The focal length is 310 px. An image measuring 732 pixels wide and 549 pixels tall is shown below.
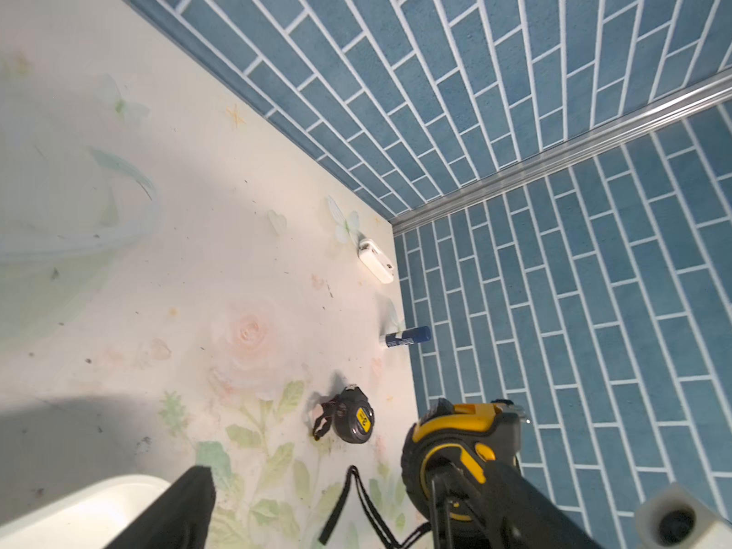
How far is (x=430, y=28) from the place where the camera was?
16.70 inches

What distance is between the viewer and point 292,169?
48.5 cm

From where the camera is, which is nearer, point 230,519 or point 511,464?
point 511,464

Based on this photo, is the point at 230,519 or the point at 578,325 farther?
the point at 578,325

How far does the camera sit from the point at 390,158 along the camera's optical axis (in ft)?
2.105

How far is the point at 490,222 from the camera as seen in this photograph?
700 millimetres

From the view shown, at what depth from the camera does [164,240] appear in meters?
0.279

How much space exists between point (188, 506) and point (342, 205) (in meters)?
0.559

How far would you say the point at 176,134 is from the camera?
31.9cm

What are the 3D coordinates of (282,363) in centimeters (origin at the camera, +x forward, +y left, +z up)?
(36.7, 10.4, -10.3)

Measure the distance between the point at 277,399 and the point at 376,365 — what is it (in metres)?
0.250

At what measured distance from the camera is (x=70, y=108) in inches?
9.46

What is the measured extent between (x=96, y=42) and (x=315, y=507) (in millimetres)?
501

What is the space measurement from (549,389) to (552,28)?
53.2 cm

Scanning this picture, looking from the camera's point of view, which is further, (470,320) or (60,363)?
(470,320)

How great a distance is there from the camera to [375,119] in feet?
1.814

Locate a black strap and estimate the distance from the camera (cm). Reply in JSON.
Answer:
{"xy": [347, 495], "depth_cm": 41.1}

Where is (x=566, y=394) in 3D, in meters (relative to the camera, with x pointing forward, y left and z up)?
(0.568, -0.361, -0.205)
